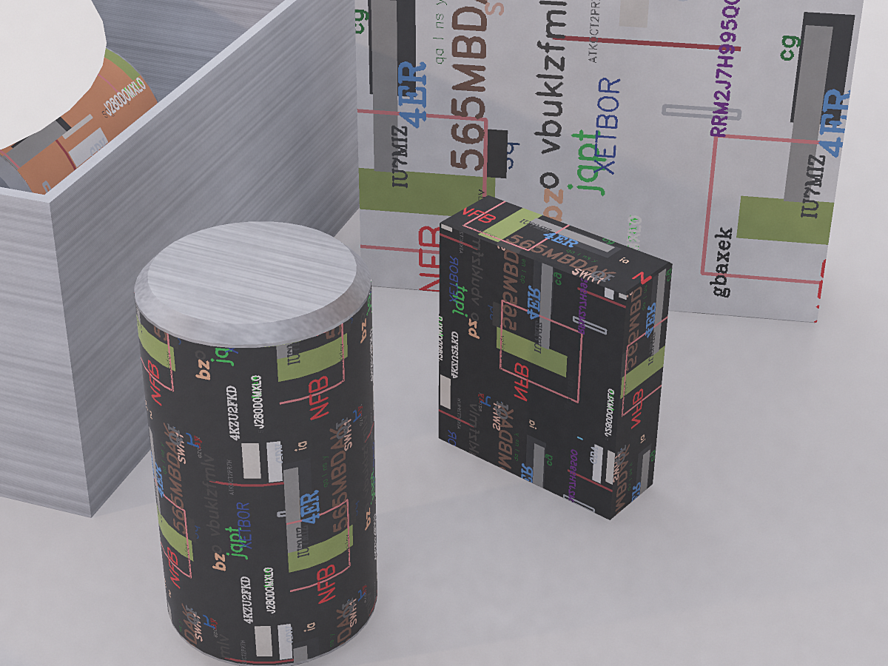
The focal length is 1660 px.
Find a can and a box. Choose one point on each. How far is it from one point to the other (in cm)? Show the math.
Can: pixel (262, 439), depth ~ 45.2 cm
Box: pixel (551, 352), depth ~ 54.8 cm
Offset in the image plane ~ 8.8 cm
Depth offset = 54.8 - 45.2 = 9.6 cm
Total distance = sqrt(offset in the image plane**2 + depth offset**2) = sqrt(8.8**2 + 9.6**2) = 13.0 cm
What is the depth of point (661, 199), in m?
0.66
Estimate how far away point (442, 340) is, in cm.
58.0
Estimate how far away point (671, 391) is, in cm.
63.1
